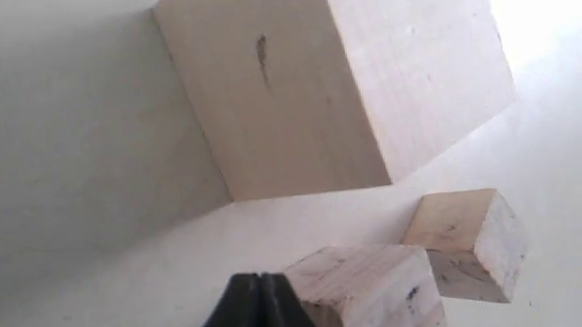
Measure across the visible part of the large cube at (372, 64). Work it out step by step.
Physical size ≈ 11.1 cm
Edge pixels: (184, 83), (502, 52)
Apparent size = √((502 - 184)² + (83 - 52)²) = 320 px
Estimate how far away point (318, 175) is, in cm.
15.1
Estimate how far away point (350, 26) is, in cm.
12.7
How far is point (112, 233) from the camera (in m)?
0.164
